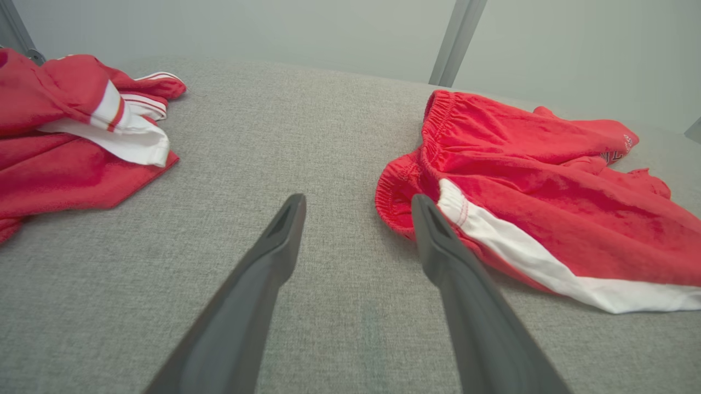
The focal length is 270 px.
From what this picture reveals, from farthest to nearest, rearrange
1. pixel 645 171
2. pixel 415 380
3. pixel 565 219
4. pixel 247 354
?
1. pixel 645 171
2. pixel 565 219
3. pixel 415 380
4. pixel 247 354

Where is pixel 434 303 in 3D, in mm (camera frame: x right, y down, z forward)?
(47, 67, 153)

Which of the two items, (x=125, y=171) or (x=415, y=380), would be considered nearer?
(x=415, y=380)

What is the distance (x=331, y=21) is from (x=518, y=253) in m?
0.637

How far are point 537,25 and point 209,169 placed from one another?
818 millimetres

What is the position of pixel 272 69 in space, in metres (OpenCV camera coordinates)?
(-0.105, -0.156, 0.353)

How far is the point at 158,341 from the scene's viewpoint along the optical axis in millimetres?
121

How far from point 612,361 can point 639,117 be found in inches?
44.02

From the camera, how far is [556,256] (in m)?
0.170

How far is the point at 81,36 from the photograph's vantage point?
1.887 ft

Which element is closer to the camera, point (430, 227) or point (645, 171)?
point (430, 227)

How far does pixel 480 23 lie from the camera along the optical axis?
0.637 m

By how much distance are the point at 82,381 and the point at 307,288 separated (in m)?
0.105

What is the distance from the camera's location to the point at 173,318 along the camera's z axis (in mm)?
128

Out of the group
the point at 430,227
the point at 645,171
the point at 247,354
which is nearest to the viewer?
the point at 247,354

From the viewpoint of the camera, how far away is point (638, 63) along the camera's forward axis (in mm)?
723

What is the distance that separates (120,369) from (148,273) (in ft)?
0.147

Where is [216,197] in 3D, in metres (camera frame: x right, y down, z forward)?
(-0.091, 0.007, 0.179)

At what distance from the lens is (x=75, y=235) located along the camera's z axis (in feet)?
0.481

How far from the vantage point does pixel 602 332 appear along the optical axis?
156 millimetres

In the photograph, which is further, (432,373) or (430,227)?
(432,373)

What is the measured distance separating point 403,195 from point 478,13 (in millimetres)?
658

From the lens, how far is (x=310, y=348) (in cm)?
13.0
